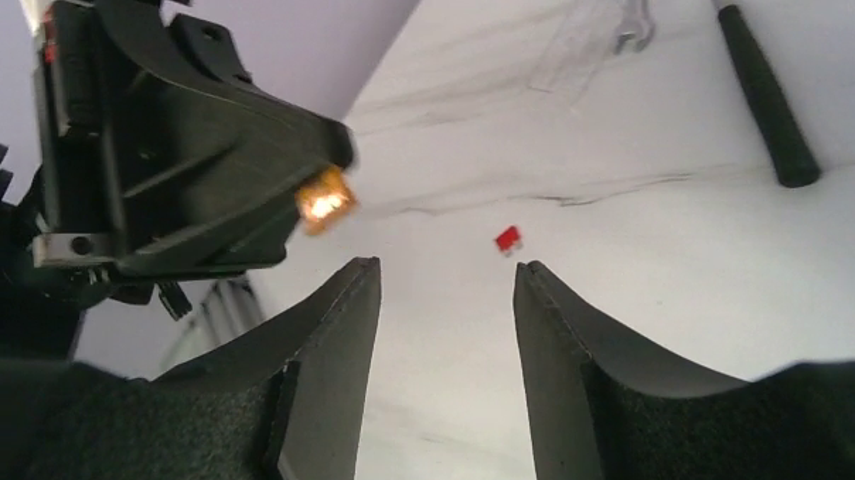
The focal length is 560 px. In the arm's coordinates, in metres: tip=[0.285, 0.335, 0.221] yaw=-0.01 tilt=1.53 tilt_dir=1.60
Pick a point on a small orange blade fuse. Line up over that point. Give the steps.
Small orange blade fuse: pixel (326, 200)
Going straight down, the gripper lands at: (716, 428)
Error right in the image ≈ -0.013 m
Error up in the image ≈ 0.014 m
Image right, in the arm's axes = (cos(yaw), sin(yaw)) = (cos(-0.01), sin(-0.01)) = (1.000, -0.010)
Image up, in the arm's axes = (-sin(yaw), cos(yaw)) = (0.010, 1.000)
Move = error right * image right + error up * image up = -0.013 * (1.000, -0.010) + 0.014 * (0.010, 1.000) = (-0.013, 0.014) m
Target = tip + move = (0.285, 0.335) + (-0.013, 0.014) = (0.272, 0.349) m
Length of the move = sqrt((-0.013)^2 + 0.014^2) = 0.019 m
Lined up before the move (within 0.02 m)? 0.019 < 0.02, so yes
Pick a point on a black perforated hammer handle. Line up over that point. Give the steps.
Black perforated hammer handle: pixel (797, 169)
Going straight down, the gripper lands at: (716, 428)
Error right in the image ≈ 0.080 m
Error up in the image ≈ 0.110 m
Image right, in the arm's axes = (cos(yaw), sin(yaw)) = (cos(-0.01), sin(-0.01)) = (1.000, -0.010)
Image up, in the arm's axes = (-sin(yaw), cos(yaw)) = (0.010, 1.000)
Move = error right * image right + error up * image up = 0.080 * (1.000, -0.010) + 0.110 * (0.010, 1.000) = (0.081, 0.109) m
Target = tip + move = (0.285, 0.335) + (0.081, 0.109) = (0.366, 0.444) m
Length of the move = sqrt(0.081^2 + 0.109^2) = 0.136 m
Lined up before the move (within 0.02 m)? 0.136 >= 0.02, so no
